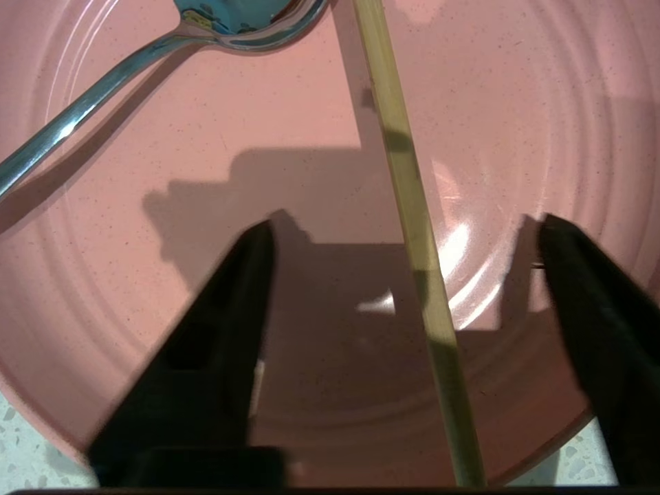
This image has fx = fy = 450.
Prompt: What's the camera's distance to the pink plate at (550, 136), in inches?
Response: 5.0

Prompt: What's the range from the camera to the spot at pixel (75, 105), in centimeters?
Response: 12.3

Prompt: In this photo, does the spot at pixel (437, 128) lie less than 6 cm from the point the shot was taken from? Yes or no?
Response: no

